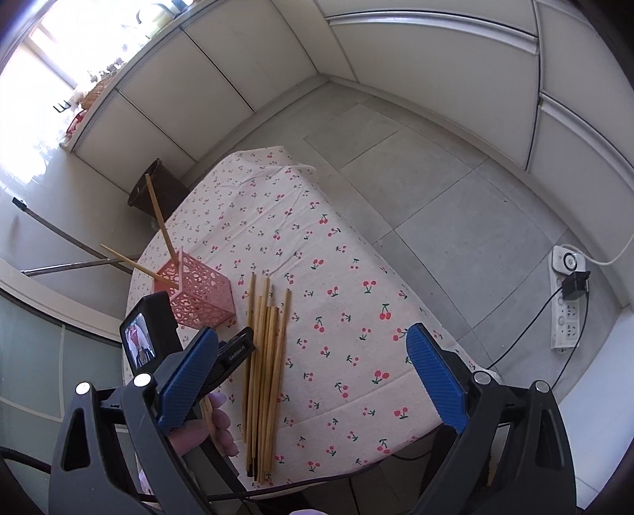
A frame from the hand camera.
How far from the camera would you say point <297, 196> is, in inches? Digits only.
14.8
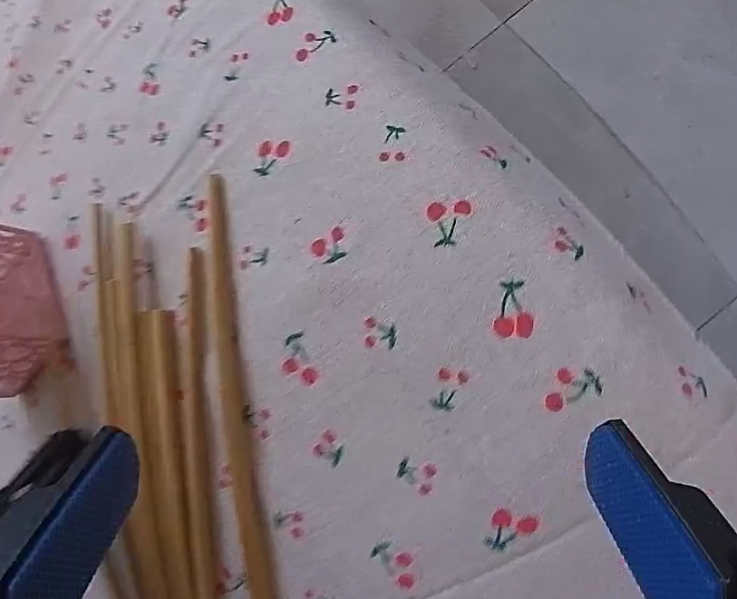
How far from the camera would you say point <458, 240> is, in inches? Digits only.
6.7
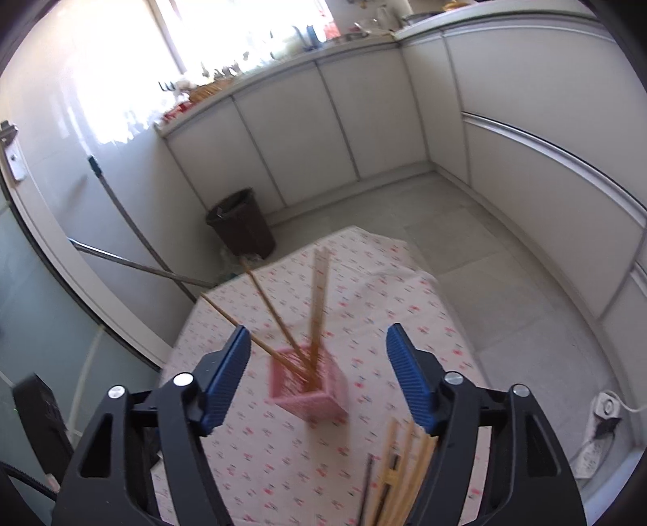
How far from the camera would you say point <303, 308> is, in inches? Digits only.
18.7
